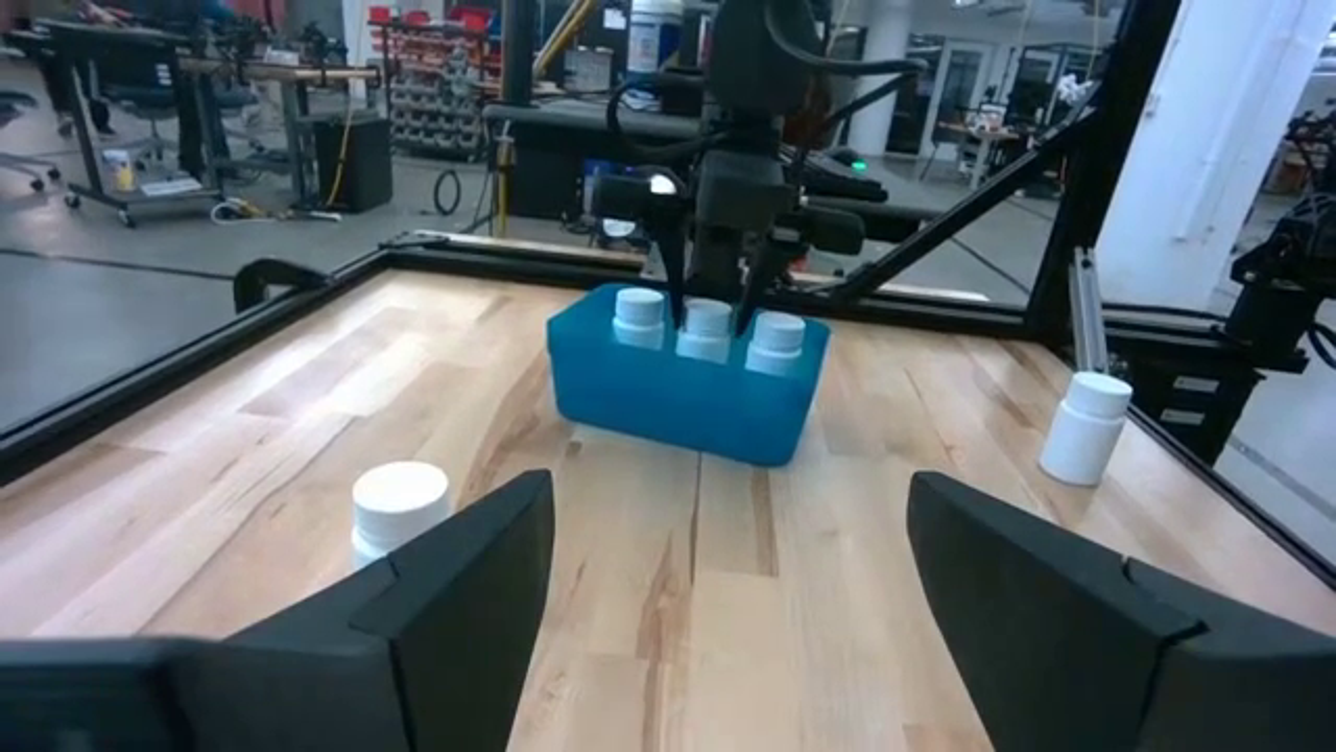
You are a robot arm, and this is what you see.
From one end to the other, the white bottle at (1082, 431) is roughly 8.2 centimetres.
The z-distance from the camera to the white bottle at (1082, 431) is 47.1 centimetres.
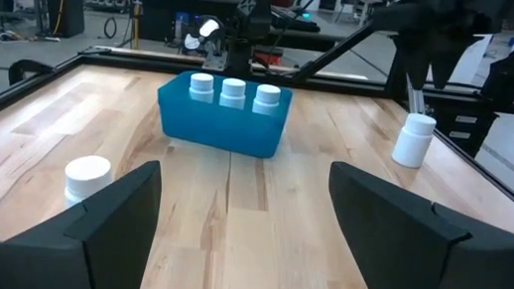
The z-distance from the camera to the white bottle at (412, 142) is 47.5 centimetres.
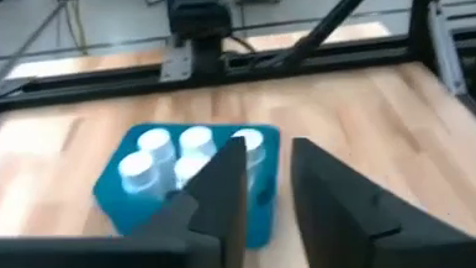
The z-distance from the camera to the white bottle at (138, 173) is 40.1 centimetres.
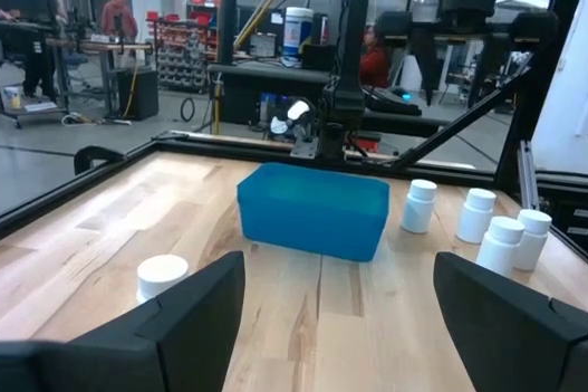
The z-distance from the camera to the white bottle at (423, 189) is 53.3 centimetres.
